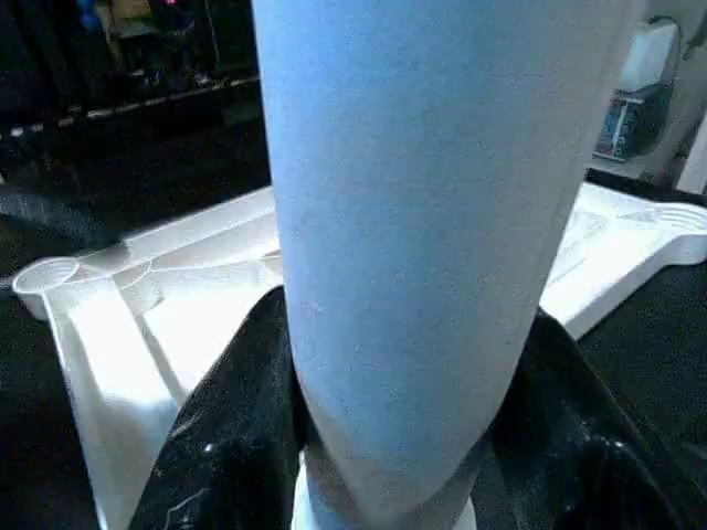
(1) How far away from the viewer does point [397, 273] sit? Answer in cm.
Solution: 5.5 cm
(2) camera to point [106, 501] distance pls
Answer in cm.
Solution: 21.1 cm
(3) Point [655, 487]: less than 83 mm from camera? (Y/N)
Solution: Y
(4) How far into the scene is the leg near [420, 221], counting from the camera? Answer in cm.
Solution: 5.1 cm
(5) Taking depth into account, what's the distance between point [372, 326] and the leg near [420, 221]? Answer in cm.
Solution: 1.7 cm
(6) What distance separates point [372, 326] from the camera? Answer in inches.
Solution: 2.4 in
